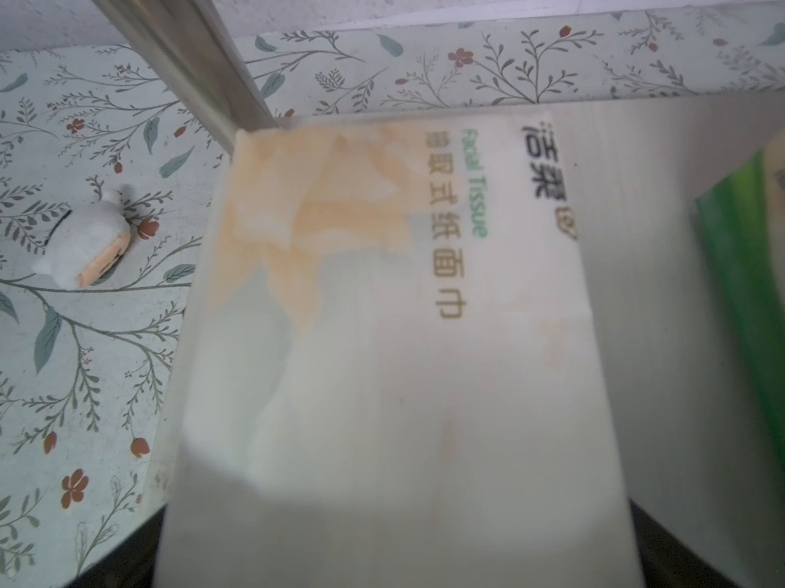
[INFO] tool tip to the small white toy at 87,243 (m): 0.237
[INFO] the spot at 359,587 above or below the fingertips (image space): below
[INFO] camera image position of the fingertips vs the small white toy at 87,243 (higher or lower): lower
